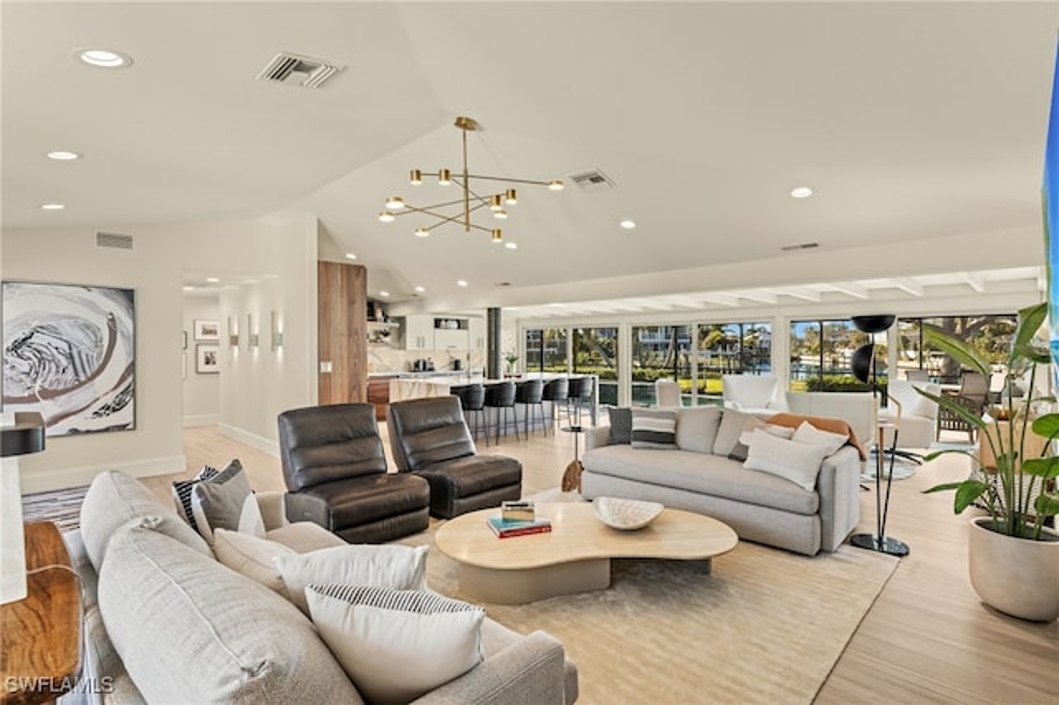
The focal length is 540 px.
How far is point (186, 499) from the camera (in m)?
2.410
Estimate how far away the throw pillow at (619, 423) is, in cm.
522.7
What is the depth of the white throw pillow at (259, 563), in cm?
174.1
